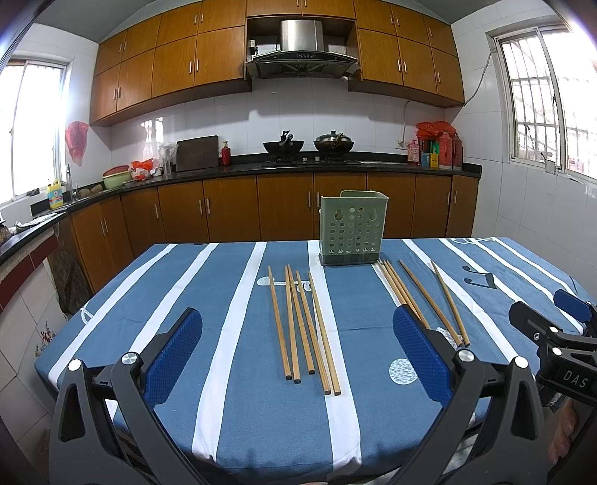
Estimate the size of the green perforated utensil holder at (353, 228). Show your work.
True size ≈ 15.7 cm
Edge pixels: (352, 264), (354, 190)
Size in the image = √((354 - 352)² + (264 - 190)²) = 74 px
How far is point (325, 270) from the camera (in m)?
0.456
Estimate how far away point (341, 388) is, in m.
0.207
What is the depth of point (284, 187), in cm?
150.9
